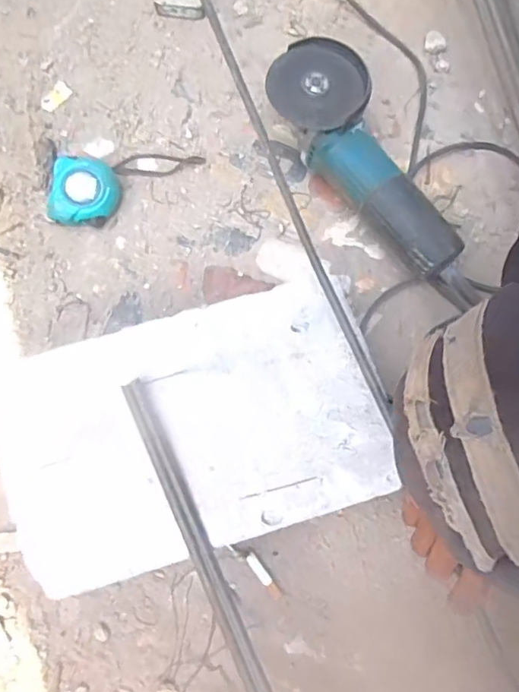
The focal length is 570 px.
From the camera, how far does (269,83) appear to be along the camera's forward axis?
56.9 centimetres

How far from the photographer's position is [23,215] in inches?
25.28

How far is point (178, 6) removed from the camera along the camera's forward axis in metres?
0.676

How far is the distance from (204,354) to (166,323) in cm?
4.5

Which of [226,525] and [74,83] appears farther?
[74,83]

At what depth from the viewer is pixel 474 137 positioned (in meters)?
0.653

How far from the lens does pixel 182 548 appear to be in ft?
1.521

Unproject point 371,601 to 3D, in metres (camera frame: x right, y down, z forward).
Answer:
(0.106, 0.242, 0.544)

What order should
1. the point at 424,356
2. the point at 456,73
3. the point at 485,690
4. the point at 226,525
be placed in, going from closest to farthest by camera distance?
the point at 424,356 → the point at 226,525 → the point at 485,690 → the point at 456,73

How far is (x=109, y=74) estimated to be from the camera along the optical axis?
682 mm

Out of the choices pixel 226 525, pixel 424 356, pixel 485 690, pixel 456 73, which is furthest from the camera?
pixel 456 73

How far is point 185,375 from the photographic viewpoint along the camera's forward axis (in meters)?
0.491

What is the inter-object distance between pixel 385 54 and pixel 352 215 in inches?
8.55

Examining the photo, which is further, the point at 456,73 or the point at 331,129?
the point at 456,73

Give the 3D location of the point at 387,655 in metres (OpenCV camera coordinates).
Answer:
(0.119, 0.288, 0.535)

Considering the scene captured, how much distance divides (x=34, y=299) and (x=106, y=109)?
243 millimetres

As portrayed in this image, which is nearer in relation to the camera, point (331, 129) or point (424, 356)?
point (424, 356)

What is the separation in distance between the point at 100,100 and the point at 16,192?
0.147 meters

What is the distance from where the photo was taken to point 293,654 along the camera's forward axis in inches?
21.11

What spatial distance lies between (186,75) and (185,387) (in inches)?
16.00

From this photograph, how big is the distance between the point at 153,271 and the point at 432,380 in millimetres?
444

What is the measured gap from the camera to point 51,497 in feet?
1.556

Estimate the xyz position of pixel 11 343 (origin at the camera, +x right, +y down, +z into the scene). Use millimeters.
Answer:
(-257, -3, 605)
